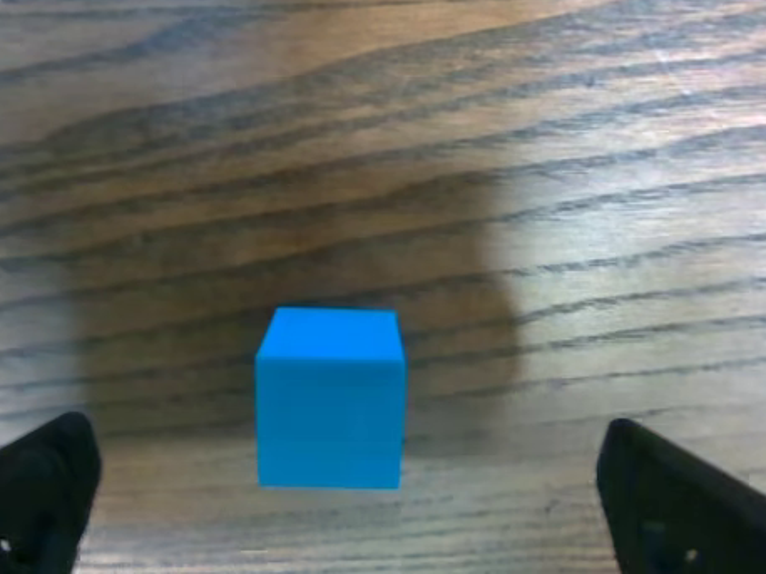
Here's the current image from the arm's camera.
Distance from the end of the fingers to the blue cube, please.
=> Measured at the fingertips, my distance to the blue cube is 1.2 cm.
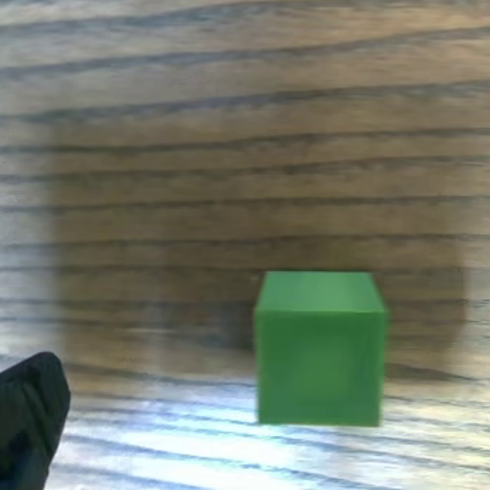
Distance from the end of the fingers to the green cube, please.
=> Measured at the fingertips, my distance to the green cube is 1.1 cm.
